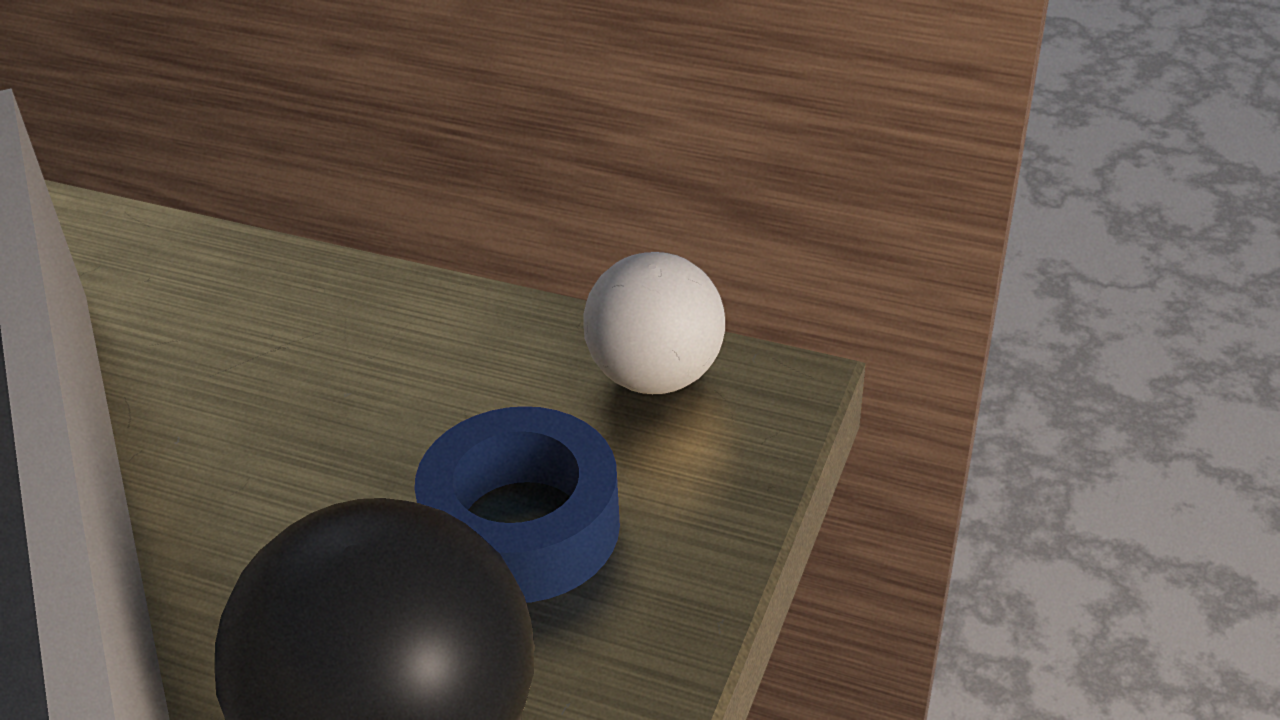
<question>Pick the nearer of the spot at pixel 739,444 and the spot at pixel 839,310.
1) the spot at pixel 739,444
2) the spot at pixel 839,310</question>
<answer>1</answer>
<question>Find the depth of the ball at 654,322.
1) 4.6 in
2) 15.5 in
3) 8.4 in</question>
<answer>2</answer>
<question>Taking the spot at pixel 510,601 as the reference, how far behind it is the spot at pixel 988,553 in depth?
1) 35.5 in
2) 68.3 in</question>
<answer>1</answer>
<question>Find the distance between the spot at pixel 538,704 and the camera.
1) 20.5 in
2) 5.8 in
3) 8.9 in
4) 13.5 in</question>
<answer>4</answer>
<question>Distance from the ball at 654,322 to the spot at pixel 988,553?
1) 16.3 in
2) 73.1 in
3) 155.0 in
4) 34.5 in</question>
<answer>4</answer>
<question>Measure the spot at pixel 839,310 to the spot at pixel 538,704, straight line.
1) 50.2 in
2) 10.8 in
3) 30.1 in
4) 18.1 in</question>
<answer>4</answer>
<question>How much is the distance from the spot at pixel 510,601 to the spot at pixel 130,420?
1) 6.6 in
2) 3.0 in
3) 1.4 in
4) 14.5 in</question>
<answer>1</answer>
